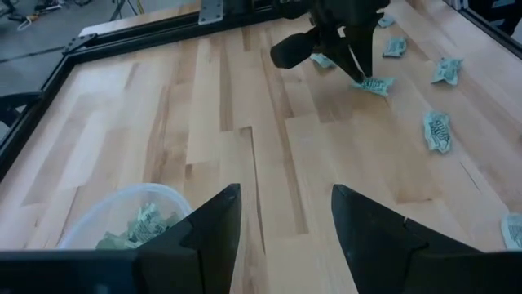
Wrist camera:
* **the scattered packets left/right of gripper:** right
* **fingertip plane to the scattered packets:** 18 centimetres
